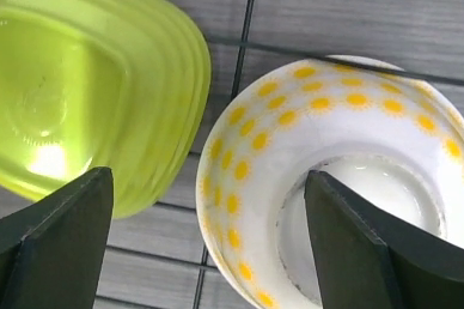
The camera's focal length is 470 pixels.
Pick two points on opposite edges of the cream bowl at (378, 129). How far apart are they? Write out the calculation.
True size ≈ 10.7 cm
Edges: (210, 253), (461, 115)
Size in the image = √((461 − 210)² + (253 − 115)²) = 286 px
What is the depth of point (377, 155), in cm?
15.0
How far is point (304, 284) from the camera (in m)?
0.161
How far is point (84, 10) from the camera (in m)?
0.161
